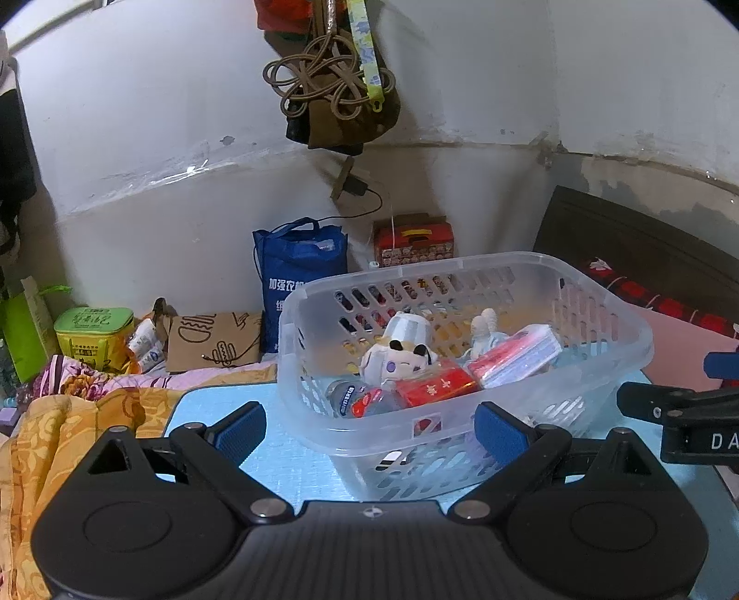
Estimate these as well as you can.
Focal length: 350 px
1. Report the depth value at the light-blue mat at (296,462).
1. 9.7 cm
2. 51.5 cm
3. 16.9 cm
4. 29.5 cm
4
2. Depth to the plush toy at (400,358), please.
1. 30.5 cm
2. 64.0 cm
1
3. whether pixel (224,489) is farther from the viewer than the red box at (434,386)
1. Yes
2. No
2
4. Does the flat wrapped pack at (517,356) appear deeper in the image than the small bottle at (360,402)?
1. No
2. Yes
1
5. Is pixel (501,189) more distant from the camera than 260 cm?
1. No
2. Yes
1
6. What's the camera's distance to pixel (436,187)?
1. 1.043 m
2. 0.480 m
1
